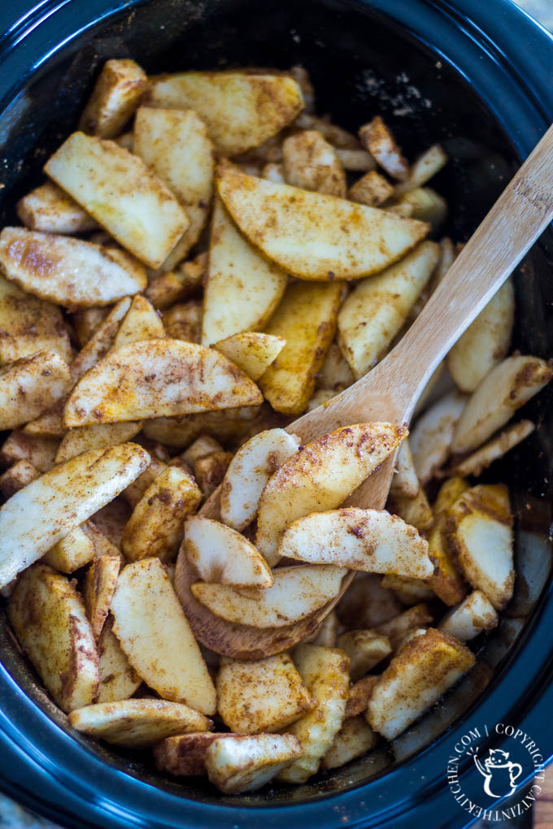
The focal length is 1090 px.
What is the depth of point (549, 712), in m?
0.321
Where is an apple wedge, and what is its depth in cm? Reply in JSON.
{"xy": [314, 228], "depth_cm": 37.7}
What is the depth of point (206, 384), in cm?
36.2
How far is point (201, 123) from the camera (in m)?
0.387
